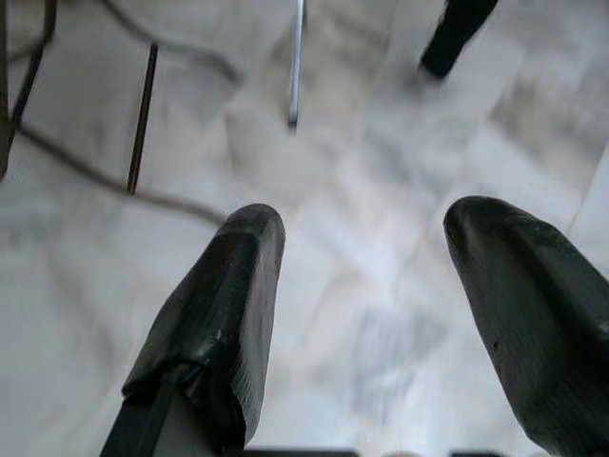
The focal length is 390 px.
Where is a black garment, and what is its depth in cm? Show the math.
Location: (466, 16)
Endpoints: (441, 21), (469, 40)
Size in pixels = sqrt((469 - 441)^2 + (40 - 21)^2) = 34 px
Physical size ≈ 7.4 cm
Depth = focal length * physical size / size in pixels = 390 * 7.4 / 34 = 84.9 cm
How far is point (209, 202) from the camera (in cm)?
86.0
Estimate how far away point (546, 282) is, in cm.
6.2
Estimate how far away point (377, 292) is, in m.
0.808
